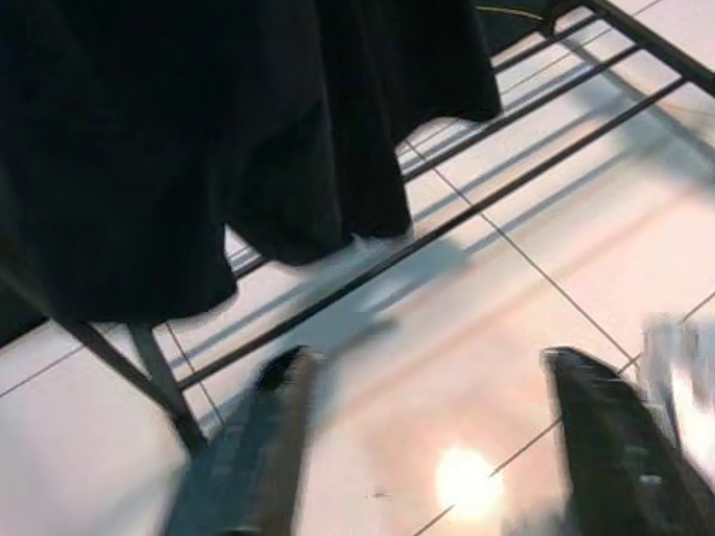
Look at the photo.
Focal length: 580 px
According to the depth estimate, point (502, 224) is 96cm from the camera.
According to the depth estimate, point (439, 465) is 81cm from the camera.
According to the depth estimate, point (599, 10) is 107cm from the camera.
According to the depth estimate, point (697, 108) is 106cm from the camera.
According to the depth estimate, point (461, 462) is 81cm from the camera.
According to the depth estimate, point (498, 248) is 94cm from the camera.
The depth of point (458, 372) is 85cm.
